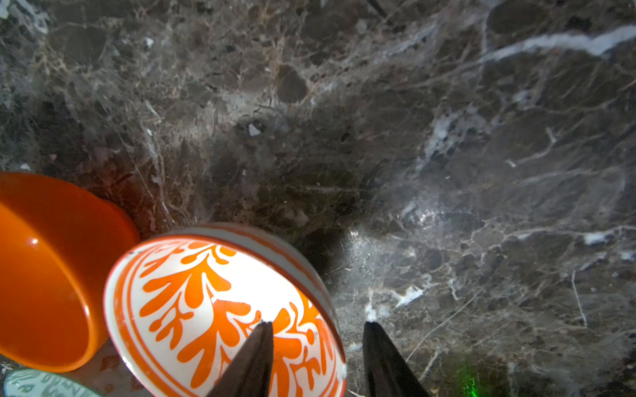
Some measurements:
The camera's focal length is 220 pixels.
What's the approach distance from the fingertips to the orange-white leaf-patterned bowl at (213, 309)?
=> 4.0 cm
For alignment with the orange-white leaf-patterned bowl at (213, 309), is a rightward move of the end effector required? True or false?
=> false
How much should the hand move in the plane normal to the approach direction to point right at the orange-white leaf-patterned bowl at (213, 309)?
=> 6.8 cm to the left, 3.6 cm down
